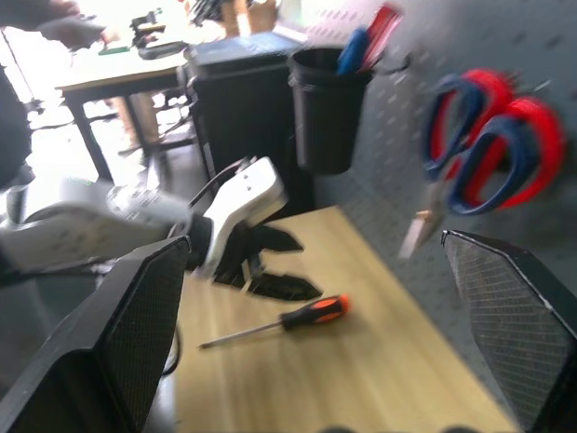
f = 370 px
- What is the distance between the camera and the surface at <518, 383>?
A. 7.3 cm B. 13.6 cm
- A
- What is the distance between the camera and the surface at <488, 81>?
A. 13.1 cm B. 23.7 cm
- B
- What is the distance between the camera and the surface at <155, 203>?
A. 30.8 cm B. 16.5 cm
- A
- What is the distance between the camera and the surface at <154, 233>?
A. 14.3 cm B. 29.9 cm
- B
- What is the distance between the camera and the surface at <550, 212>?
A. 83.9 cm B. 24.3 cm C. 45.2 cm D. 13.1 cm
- B
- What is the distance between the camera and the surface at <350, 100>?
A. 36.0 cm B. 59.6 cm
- A
